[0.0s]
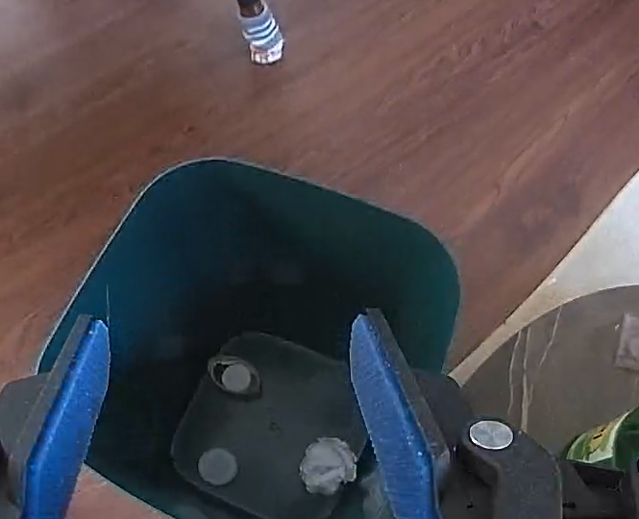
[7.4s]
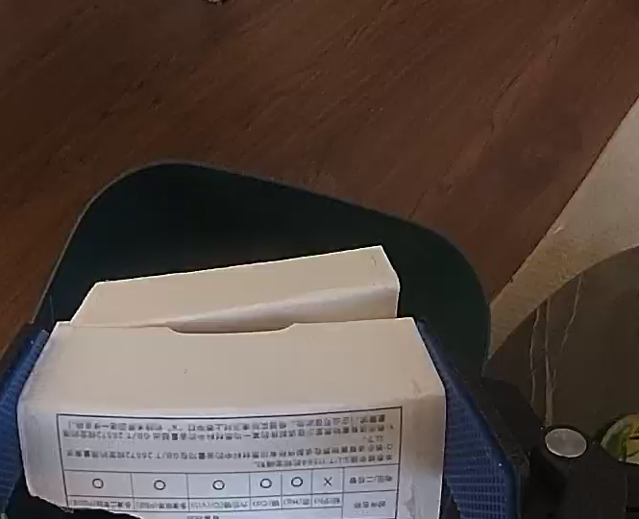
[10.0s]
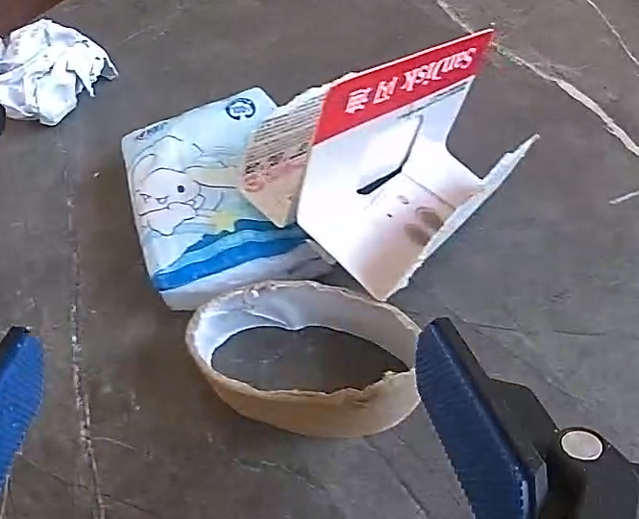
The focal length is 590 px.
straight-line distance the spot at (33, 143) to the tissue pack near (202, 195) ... 10.7 cm
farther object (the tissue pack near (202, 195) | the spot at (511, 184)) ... The spot at (511, 184)
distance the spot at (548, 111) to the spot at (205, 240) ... 15.1 cm
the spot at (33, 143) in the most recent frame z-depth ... 22.9 cm
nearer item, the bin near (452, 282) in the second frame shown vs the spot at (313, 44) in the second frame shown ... The bin near (452, 282) in the second frame shown
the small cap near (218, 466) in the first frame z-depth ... 56.3 cm
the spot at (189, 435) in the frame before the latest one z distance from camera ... 9.2 cm
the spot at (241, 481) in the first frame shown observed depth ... 55.7 cm
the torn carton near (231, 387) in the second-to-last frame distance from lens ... 9.8 cm
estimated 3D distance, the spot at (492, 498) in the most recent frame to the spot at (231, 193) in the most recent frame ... 12.0 cm
